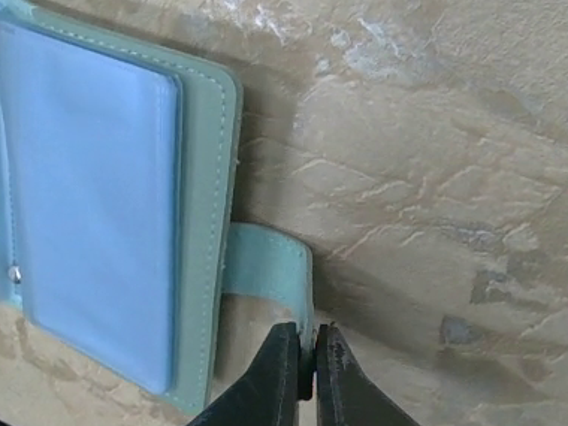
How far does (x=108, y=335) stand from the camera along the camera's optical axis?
0.17m

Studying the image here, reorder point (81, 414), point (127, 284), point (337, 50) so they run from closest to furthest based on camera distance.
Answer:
1. point (337, 50)
2. point (127, 284)
3. point (81, 414)

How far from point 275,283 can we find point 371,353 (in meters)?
0.03

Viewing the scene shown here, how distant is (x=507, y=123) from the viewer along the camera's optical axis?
4.93 inches

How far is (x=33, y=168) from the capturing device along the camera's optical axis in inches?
6.48

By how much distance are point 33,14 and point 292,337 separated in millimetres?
105

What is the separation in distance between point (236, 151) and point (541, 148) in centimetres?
6.7

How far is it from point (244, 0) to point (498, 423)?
125 millimetres

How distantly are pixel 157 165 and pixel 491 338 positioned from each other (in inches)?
3.62

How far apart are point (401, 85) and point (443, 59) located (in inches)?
0.42

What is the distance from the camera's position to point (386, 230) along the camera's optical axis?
0.475 ft

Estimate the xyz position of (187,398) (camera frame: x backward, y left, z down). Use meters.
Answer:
(-0.174, 0.029, 0.056)

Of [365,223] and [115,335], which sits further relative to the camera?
[115,335]

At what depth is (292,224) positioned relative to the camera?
15.5 cm

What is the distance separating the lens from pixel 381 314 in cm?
15.3

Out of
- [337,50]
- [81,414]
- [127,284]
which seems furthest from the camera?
[81,414]

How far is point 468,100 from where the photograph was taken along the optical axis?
127mm

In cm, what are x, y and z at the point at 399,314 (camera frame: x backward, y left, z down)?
(-15.1, -3.0, 2.7)

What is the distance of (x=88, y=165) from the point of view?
153mm

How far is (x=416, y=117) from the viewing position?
0.13 m

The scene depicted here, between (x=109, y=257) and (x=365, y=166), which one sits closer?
(x=365, y=166)

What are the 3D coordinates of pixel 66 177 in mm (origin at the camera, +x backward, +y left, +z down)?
(-159, 57, -9)
